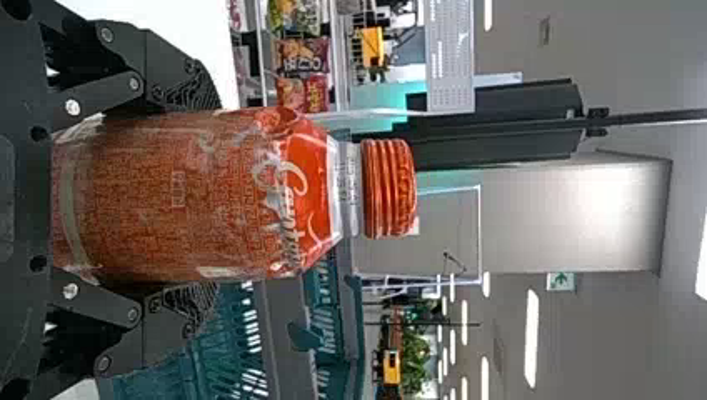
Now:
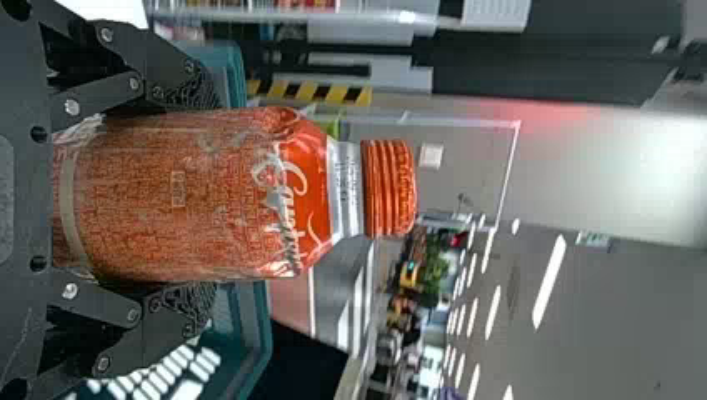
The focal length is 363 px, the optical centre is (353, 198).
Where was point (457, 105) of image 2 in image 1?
[424, 179]
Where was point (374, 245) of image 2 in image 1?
hidden
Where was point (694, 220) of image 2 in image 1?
[634, 247]
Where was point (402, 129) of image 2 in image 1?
hidden
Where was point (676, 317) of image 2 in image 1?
[649, 338]
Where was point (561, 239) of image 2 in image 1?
[531, 293]
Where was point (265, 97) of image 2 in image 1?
hidden
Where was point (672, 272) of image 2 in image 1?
[633, 298]
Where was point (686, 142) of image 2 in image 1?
[607, 184]
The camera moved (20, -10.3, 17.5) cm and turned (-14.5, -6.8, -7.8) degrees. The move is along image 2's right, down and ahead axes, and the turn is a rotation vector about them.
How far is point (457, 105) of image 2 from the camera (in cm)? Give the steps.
In image 1: (424, 179)
Lens distortion: small
Corrected for the turn = (424, 179) rotated by (14.5, 6.8, 7.8) degrees = (483, 96)
Parallax in x = 483 − 457 = 26 px
Pixels from centre = 483 − 353 = 130 px
Depth = (focal length × move right − pixels from centre × move ahead) ÷ parallax = (363 × 20 − 130 × 17.5) ÷ 26 = (7260 − 2275) ÷ 26 = 4985 ÷ 26 = 191.7 cm
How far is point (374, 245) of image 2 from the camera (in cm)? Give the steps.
In image 1: hidden, so can't triangulate
Depth ≈ 711.8 cm
